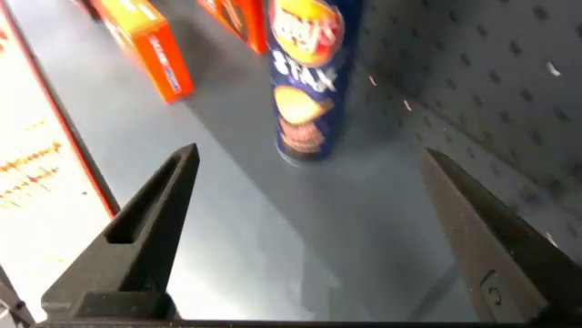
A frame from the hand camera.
- the spot at pixel (561, 35) depth estimate: 19.3 cm
- spatial distance the spot at pixel (433, 126) to the spot at pixel (473, 134): 4.1 cm
- the spot at pixel (546, 127) vs the spot at pixel (433, 126) closest: The spot at pixel (546, 127)
